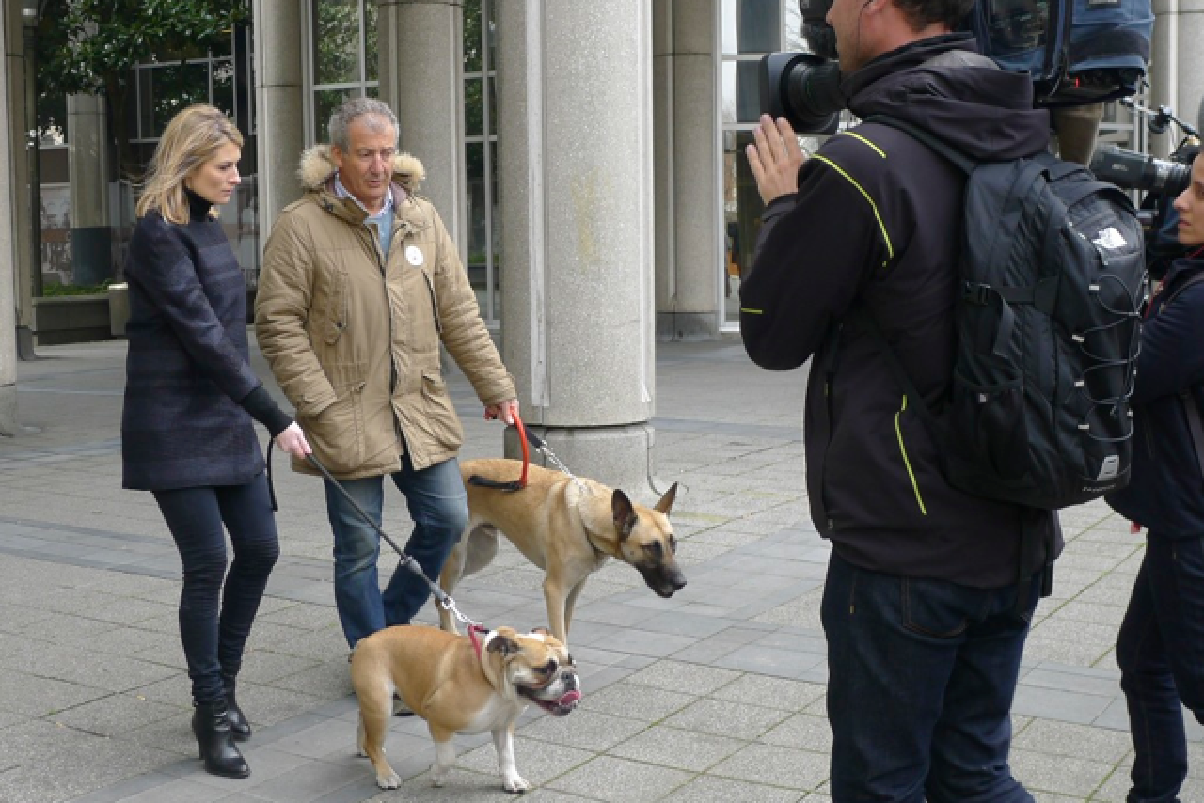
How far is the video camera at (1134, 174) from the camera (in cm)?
395.5
